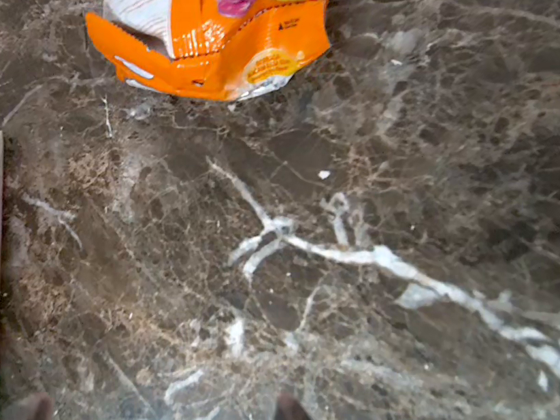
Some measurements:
Measure the straight-line distance from point (308,282) to point (56,1).
[a] 113 mm [b] 55 mm [c] 235 mm [d] 26 mm
c
Find the real distance, not the image one, between point (363,103) and point (208,197).
[a] 148 mm [b] 80 mm
b
Checking: how far is point (391,312) from my camera right now?
[a] 320 mm [b] 196 mm [c] 523 mm
b
What's the distance from my viewpoint to point (448,212)?
[a] 412 mm [b] 195 mm
b
Where along the depth axis is point (208,197), counting from the camera?
[a] 339 mm [b] 223 mm
b
Looking at this photo, is point (103,82) or point (363,103) farther from where the picture was taken?
[a] point (363,103) [b] point (103,82)
b
Estimate the true distance between point (391,312) and point (448,212).
[a] 175 mm [b] 85 mm [c] 41 mm [d] 363 mm
c
